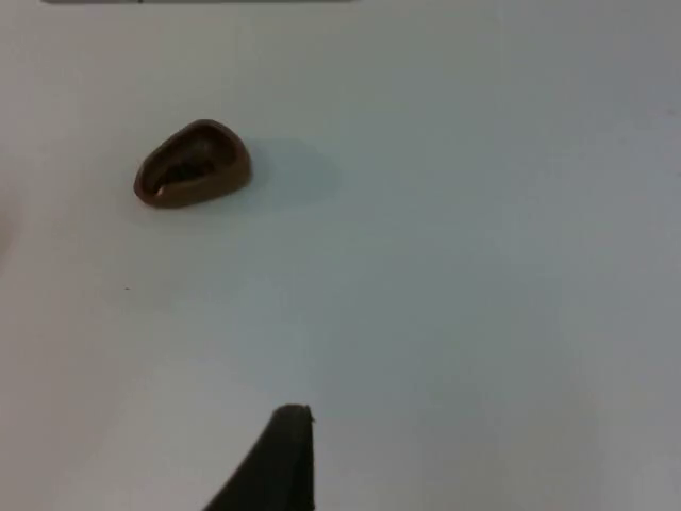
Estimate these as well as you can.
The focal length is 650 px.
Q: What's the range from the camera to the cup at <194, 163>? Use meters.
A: Depth: 0.520 m.
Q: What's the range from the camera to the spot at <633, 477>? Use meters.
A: Depth: 0.376 m.
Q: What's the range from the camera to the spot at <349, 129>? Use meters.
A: Depth: 0.570 m.
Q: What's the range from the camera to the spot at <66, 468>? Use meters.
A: Depth: 0.402 m.
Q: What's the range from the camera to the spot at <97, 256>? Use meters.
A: Depth: 0.501 m.
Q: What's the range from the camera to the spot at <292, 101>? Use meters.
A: Depth: 0.596 m.
